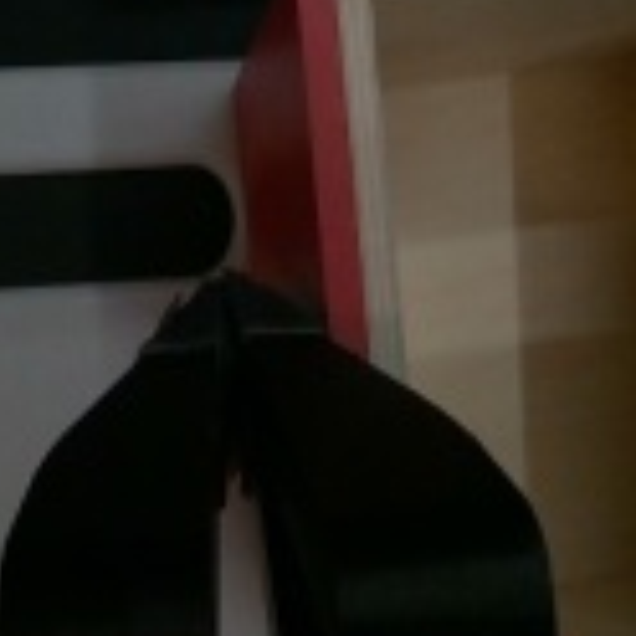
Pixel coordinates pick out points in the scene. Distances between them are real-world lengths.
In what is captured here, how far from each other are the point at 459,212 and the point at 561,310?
35 mm

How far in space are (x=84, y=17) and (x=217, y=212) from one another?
5.5 cm

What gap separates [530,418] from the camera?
232mm

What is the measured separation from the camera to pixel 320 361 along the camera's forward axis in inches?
4.27

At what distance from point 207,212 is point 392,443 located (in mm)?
139

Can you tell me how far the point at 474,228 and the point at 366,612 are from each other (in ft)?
0.534

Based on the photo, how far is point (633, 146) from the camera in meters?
0.239

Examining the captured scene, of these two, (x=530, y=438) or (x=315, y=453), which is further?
(x=530, y=438)

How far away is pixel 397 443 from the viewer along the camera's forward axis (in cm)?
9.0

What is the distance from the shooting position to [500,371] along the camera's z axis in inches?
9.05

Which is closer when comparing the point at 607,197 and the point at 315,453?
the point at 315,453

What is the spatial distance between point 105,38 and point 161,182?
34 mm

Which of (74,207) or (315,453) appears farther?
(74,207)

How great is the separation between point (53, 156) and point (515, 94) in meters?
0.128

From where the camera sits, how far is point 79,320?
0.213 metres

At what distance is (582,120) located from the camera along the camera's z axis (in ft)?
0.773

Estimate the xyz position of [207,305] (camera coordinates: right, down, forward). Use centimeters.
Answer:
(-1.7, -0.2, 12.5)

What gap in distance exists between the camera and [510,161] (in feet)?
0.756

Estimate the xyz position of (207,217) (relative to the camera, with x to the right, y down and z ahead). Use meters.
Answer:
(-0.031, -0.021, 0.220)

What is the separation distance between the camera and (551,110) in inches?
9.19

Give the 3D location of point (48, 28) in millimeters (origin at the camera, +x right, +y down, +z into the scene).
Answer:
(-74, -60, 210)
